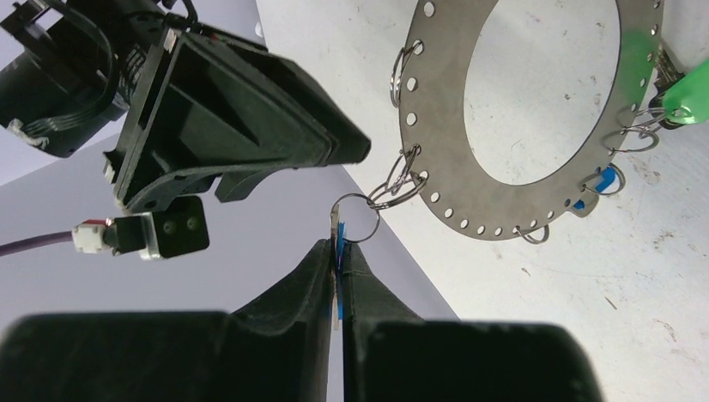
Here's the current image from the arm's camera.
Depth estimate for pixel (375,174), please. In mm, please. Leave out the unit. 636
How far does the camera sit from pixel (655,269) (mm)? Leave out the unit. 258
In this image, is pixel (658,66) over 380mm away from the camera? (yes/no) No
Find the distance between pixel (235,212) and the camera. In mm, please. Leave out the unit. 764
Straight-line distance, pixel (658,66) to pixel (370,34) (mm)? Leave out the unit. 292
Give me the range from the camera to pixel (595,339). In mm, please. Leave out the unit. 354
